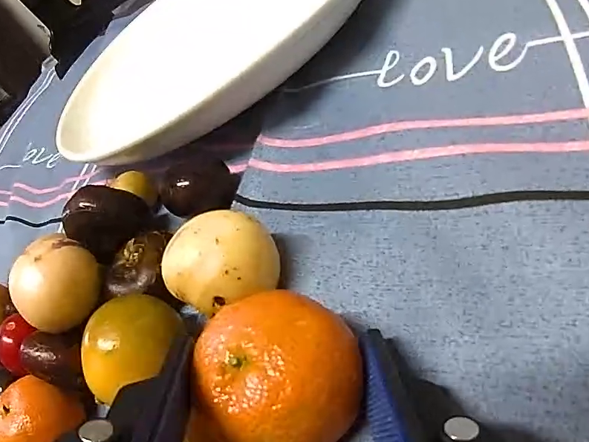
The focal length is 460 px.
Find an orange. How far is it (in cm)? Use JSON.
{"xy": [276, 361], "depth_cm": 10.1}
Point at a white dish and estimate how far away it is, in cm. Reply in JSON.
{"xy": [239, 26], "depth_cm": 29.2}
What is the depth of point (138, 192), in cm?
21.5
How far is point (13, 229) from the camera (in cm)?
33.0
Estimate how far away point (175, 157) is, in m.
0.239
